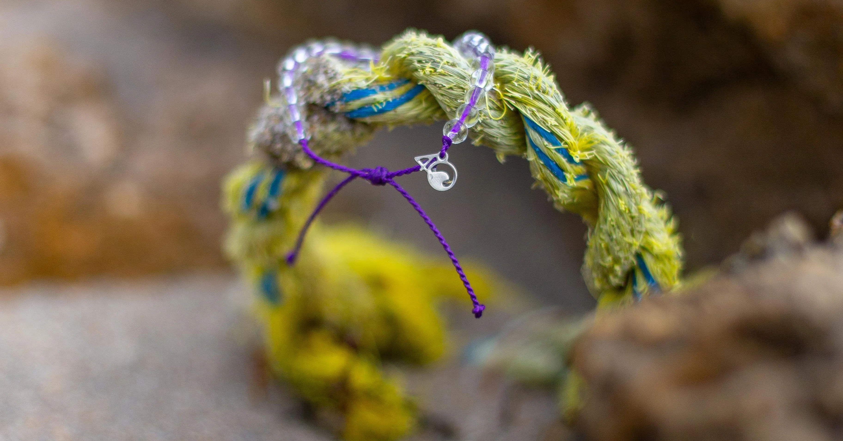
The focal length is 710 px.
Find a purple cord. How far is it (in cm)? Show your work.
Position in the image: (382, 180)
Opposite edges: (299, 143), (485, 307)
Size in the image = sqrt((485 - 299)^2 + (307 - 143)^2) = 248 px
Physical size ≈ 6.6 cm
Depth = focal length * physical size / size in the image = 710 * 6.6 / 248 = 18.9 cm
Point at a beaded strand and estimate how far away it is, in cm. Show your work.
Position in the image: (382, 174)
Opposite edges: (278, 72), (455, 168)
Size in the image = sqrt((455 - 278)^2 + (168 - 72)^2) = 201 px
Physical size ≈ 5.4 cm
Depth = focal length * physical size / size in the image = 710 * 5.4 / 201 = 19.1 cm
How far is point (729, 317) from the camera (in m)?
0.120
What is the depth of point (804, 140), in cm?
25.4
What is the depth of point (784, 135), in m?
0.260
